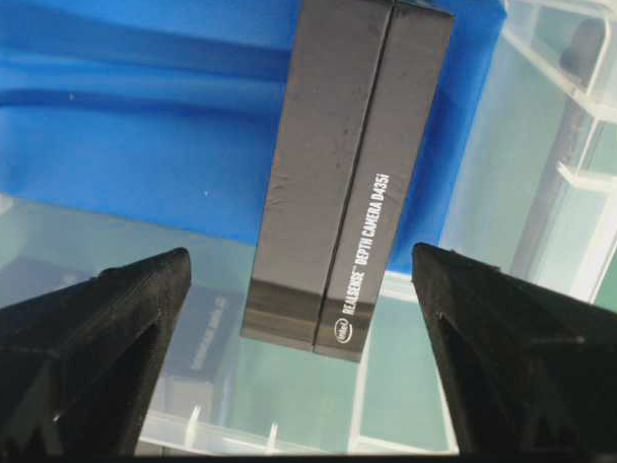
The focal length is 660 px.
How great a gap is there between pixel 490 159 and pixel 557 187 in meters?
0.11

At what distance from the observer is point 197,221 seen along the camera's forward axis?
0.36 meters

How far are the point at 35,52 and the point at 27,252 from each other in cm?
11.9

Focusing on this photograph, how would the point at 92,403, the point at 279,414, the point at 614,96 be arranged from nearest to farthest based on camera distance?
the point at 92,403 → the point at 614,96 → the point at 279,414

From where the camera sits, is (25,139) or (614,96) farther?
(25,139)

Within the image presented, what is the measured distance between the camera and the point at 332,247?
0.26 metres

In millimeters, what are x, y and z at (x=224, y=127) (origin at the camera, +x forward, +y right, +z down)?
(333, -42, -52)

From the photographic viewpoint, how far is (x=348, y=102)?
0.23m

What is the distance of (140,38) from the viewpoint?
32.3 cm

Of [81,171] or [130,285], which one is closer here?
[130,285]

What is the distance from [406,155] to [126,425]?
0.15 meters

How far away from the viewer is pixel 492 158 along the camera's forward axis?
0.30m

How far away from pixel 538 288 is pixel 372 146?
129 mm

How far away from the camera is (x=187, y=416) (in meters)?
0.26

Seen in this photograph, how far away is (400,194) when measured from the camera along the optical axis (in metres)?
0.25

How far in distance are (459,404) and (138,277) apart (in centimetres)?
6.7

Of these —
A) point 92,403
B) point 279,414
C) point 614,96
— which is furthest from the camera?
point 279,414

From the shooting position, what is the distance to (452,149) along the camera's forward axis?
0.33 m

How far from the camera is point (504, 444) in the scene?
114 millimetres

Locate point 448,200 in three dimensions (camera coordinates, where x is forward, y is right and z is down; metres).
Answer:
(0.338, 0.071, -0.016)

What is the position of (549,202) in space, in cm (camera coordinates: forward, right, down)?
(20.3, 7.4, -0.9)

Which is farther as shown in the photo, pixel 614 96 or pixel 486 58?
pixel 486 58

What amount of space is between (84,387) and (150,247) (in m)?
0.27
